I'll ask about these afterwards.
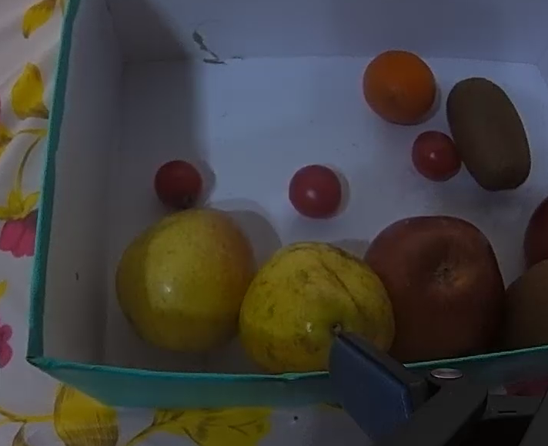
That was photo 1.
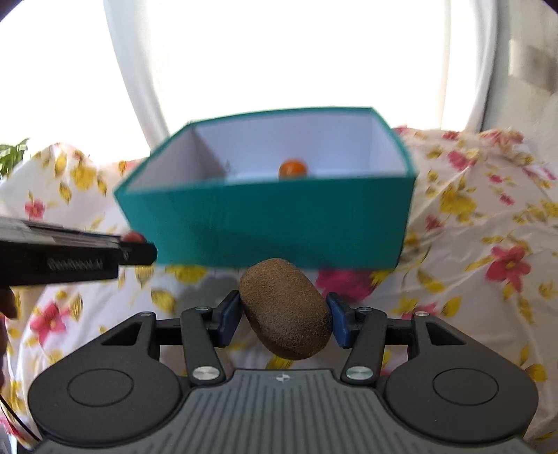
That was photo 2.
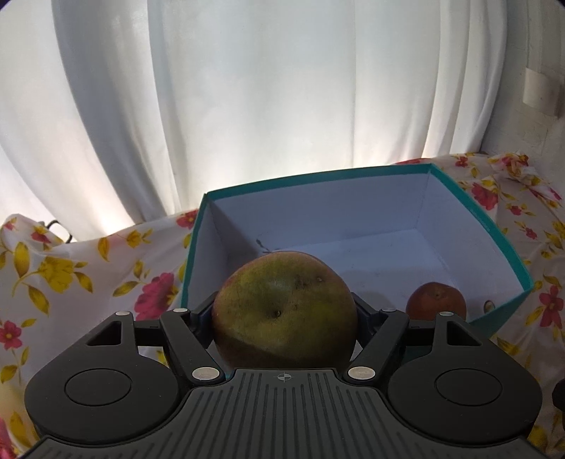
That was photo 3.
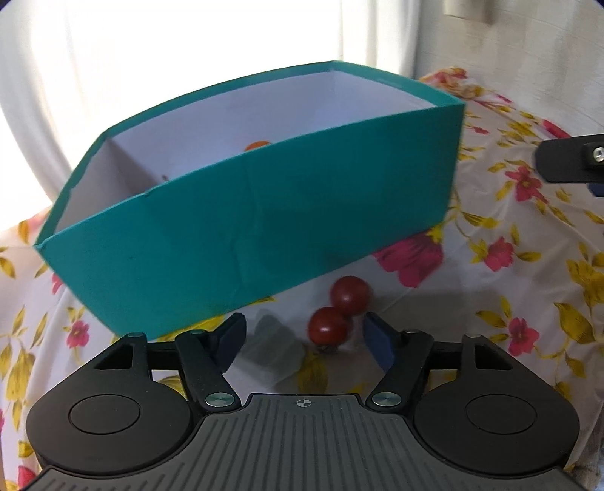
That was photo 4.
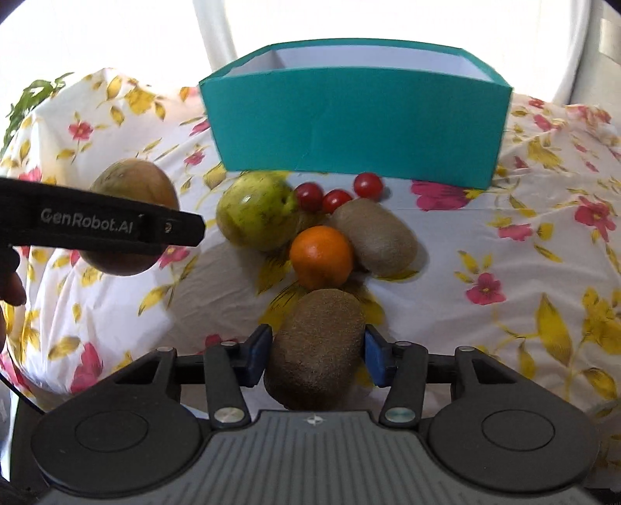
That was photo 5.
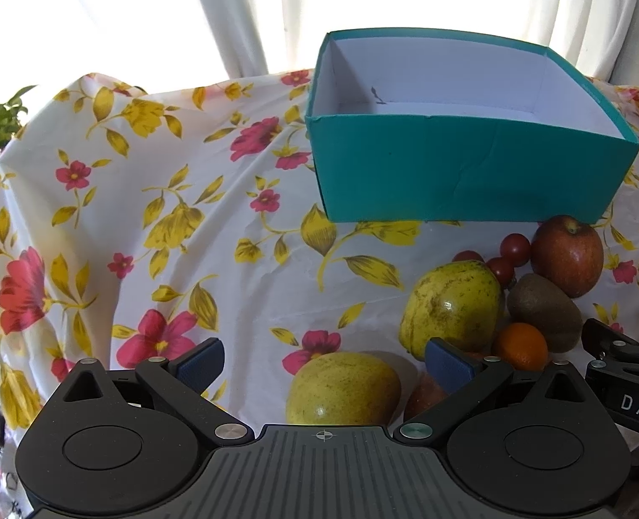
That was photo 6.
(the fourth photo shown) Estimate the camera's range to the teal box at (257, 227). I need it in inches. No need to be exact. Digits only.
6

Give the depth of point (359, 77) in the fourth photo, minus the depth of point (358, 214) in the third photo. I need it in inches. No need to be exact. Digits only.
-3

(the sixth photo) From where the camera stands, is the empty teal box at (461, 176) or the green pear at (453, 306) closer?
green pear

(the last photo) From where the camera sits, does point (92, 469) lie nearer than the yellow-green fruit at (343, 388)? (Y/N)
Y

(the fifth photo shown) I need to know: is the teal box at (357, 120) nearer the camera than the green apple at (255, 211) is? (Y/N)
N

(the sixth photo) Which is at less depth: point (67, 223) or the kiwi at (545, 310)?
kiwi at (545, 310)

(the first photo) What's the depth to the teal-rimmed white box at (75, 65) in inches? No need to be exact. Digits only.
9

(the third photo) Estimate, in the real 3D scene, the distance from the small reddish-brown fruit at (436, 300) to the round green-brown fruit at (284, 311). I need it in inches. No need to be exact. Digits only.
8

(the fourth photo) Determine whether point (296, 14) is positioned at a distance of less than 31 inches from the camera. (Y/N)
Y

